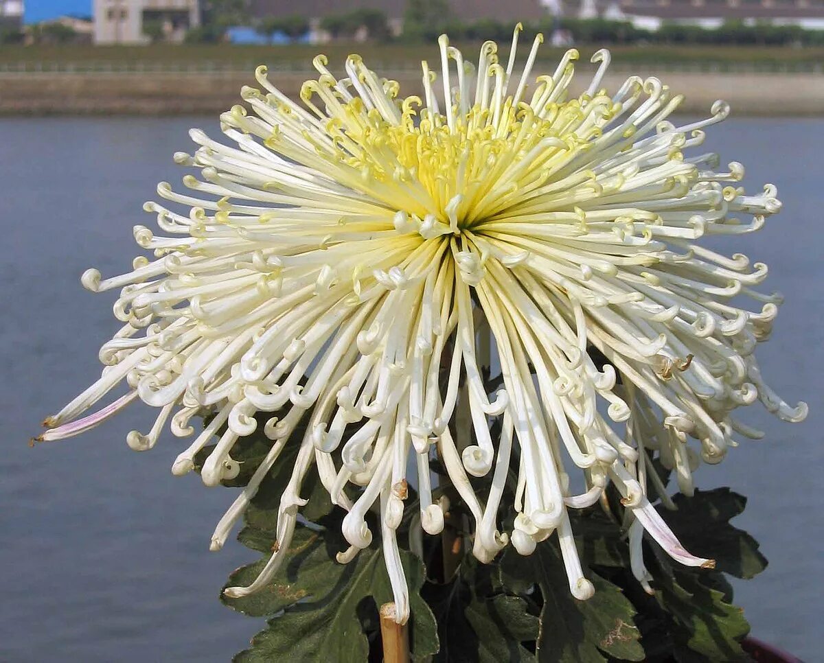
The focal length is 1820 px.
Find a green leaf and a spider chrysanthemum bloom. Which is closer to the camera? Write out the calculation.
Green leaf: at (716, 531), depth ≈ 50.9 cm
Spider chrysanthemum bloom: at (445, 289), depth ≈ 45.4 cm
Comparison: 45.4 < 50.9
Answer: spider chrysanthemum bloom
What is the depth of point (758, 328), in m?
0.482
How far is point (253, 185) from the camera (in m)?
0.489
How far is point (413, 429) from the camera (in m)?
0.422
